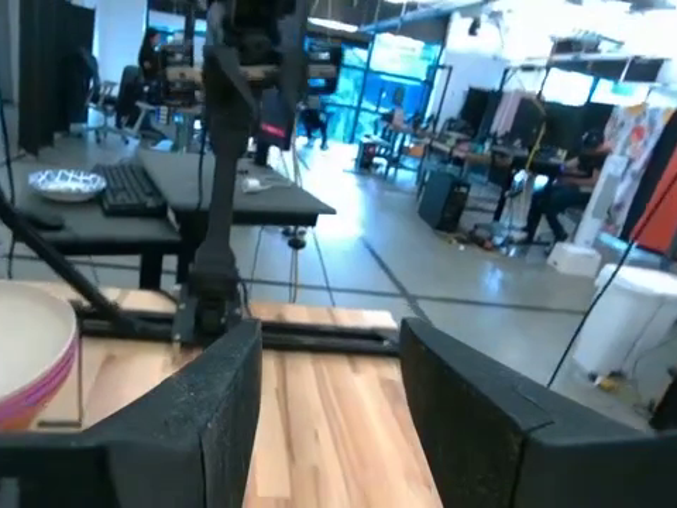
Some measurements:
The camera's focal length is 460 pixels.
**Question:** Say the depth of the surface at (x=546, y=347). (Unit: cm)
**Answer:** Maybe 301.2 cm.

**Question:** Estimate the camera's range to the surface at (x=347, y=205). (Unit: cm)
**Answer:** Approximately 522.9 cm.

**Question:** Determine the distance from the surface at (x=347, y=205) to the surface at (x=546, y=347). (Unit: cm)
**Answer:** ~277.6 cm

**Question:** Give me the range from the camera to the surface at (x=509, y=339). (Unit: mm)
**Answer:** About 3005 mm from the camera.

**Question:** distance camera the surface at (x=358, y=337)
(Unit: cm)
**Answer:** 90.6 cm from the camera.

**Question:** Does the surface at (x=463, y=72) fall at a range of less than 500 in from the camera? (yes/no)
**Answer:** yes

